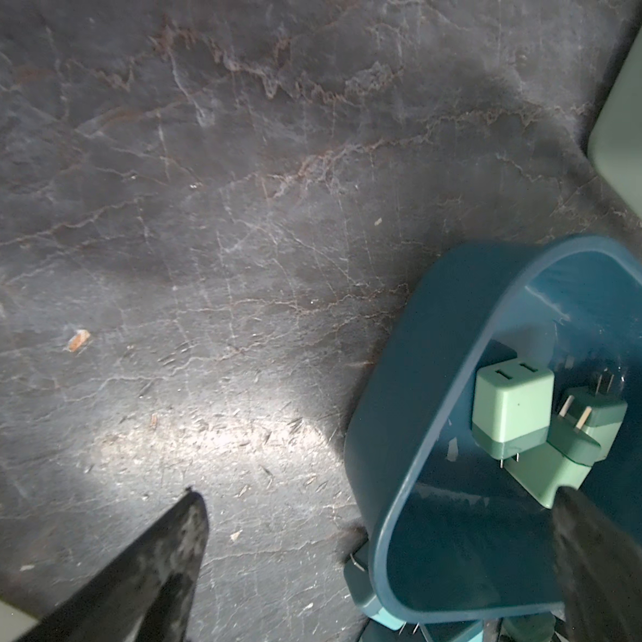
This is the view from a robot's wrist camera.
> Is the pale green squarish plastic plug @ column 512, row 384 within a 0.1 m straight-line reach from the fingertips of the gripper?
No.
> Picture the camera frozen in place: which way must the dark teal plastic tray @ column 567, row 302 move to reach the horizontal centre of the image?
Left.
